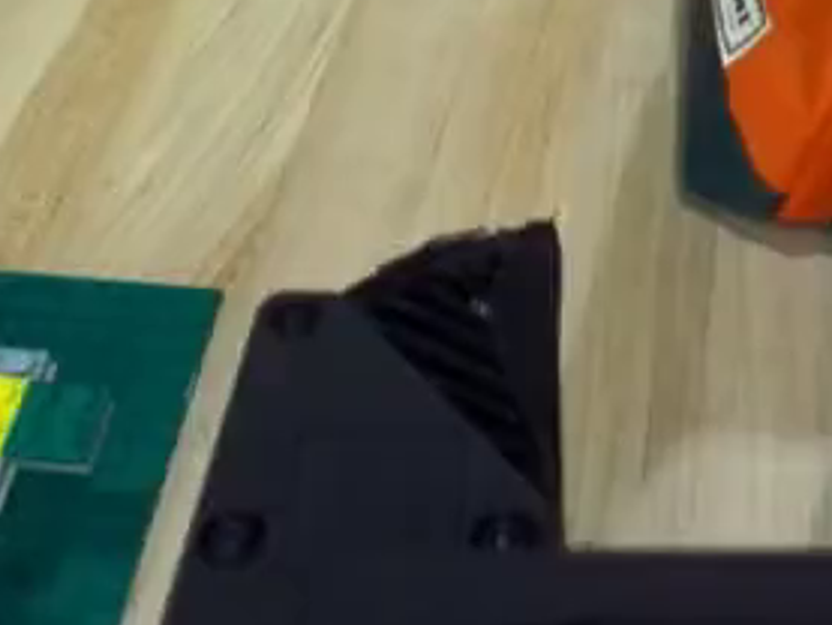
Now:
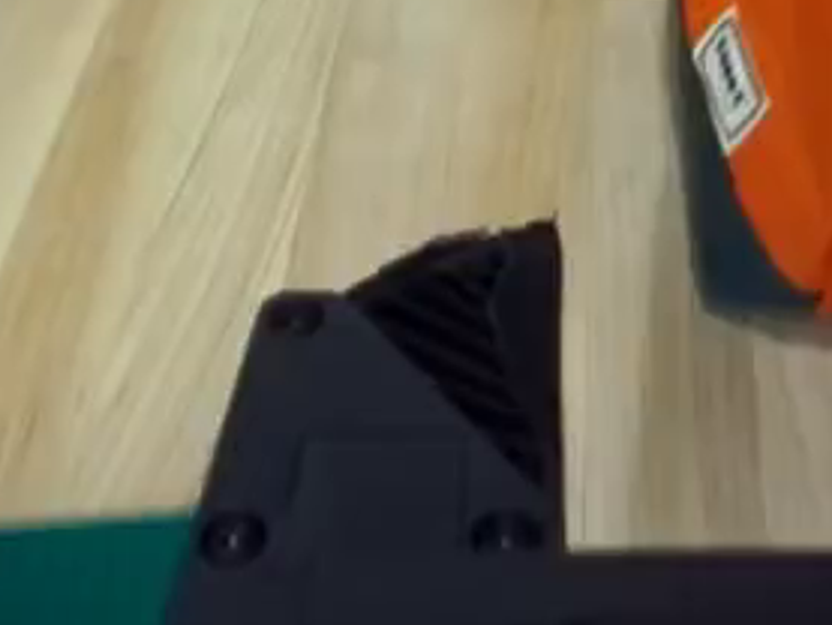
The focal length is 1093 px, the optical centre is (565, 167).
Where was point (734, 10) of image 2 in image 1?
out of view
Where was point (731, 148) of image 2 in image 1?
[729, 61]
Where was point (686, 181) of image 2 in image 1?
[681, 93]
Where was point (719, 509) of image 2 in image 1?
[666, 363]
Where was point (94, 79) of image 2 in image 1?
out of view
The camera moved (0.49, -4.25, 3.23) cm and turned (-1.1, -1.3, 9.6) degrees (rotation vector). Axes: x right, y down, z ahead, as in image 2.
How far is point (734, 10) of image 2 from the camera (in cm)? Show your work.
Same point in image 1: out of view, so can't triangulate
Estimated depth ≈ 29.8 cm
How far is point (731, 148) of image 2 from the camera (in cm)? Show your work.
Same point in image 1: (729, 61)
Lens distortion: small
With the camera's turn undone = (729, 61) rotated by (1.1, 1.3, -9.6) degrees = (733, 11)
Parallax in y = 11 - 148 = -137 px
Pixels from centre = 11 - 167 = -156 px
Depth = (focal length * move down - pixels from centre * move ahead) / parallax = (1093 * (-4.25) - (-156) * 3.23) / (-137) = (-4645.25 - (-503.88)) / (-137) = -4141.37 / (-137) = 30.2 cm
